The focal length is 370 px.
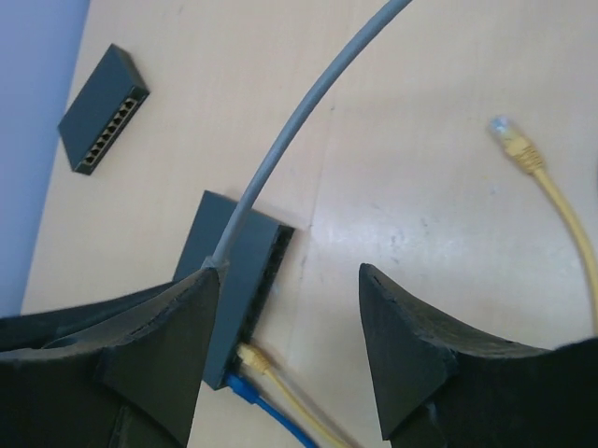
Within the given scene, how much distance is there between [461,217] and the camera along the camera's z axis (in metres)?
0.259

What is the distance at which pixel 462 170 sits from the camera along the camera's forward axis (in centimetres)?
26.4

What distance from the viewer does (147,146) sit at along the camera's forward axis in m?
0.468

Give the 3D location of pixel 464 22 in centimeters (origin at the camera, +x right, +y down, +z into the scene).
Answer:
(12.6, -15.7, 28.0)

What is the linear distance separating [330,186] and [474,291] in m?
0.140

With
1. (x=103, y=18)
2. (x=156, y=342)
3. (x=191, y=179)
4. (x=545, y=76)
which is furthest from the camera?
(x=103, y=18)

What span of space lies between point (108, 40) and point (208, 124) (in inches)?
11.75

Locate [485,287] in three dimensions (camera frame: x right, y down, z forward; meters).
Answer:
(0.123, 0.041, 0.244)

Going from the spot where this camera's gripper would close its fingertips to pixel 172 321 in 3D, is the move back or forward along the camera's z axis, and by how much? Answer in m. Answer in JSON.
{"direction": "back", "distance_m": 0.052}

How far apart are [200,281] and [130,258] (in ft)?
1.219

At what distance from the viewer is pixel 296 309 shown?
31.8cm

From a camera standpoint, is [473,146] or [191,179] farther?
[191,179]

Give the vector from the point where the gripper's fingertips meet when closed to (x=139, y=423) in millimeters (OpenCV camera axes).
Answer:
(-29, 23, -71)

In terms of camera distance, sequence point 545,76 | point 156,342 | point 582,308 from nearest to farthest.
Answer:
point 156,342 → point 582,308 → point 545,76

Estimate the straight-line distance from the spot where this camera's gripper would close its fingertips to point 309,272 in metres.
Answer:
0.169

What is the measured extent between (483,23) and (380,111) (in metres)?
0.096

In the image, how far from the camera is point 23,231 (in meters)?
0.628

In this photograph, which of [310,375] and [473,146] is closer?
[473,146]

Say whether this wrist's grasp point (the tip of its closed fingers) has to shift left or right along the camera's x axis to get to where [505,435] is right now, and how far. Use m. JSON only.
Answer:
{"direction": "right", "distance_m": 0.033}

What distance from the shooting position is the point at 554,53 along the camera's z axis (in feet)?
0.802

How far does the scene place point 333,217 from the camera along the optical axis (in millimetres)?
313

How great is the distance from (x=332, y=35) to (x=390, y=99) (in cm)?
9.6

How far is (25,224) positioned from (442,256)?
0.682m

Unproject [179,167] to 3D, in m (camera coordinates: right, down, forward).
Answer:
(-0.140, -0.069, 0.428)

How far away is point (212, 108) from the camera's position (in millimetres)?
414

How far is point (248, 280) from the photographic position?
1.055ft

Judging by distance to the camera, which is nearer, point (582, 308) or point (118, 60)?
point (582, 308)
